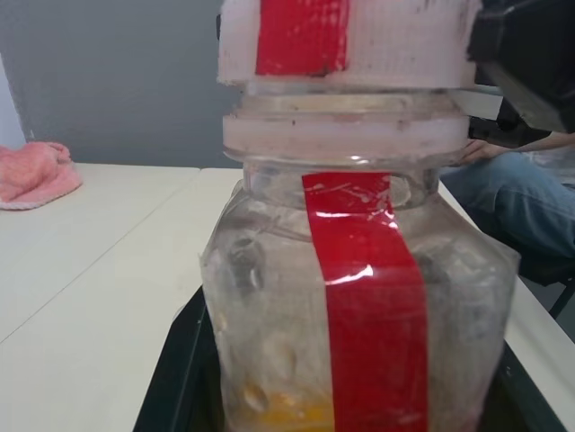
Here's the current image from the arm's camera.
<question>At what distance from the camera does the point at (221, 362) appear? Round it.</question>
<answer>7 cm</answer>
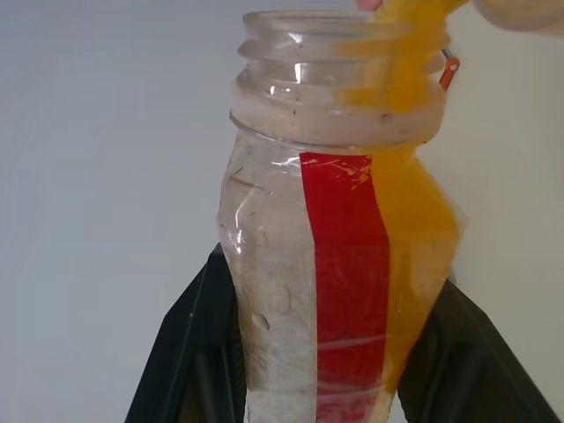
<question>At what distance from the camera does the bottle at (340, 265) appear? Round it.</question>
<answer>6 cm</answer>
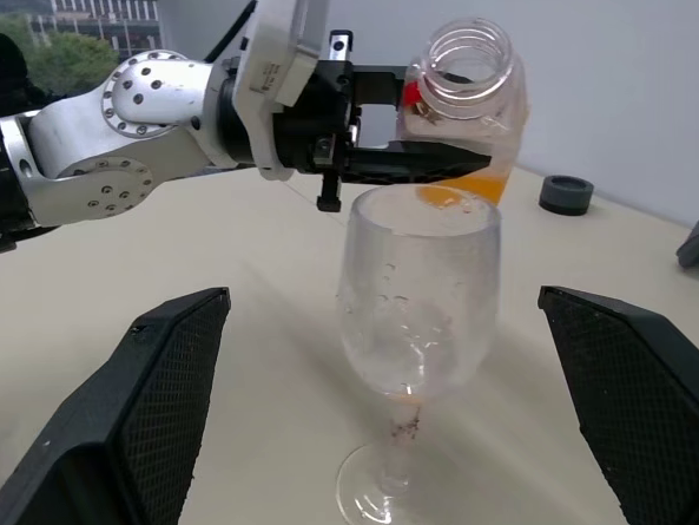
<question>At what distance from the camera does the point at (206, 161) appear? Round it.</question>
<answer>27 cm</answer>
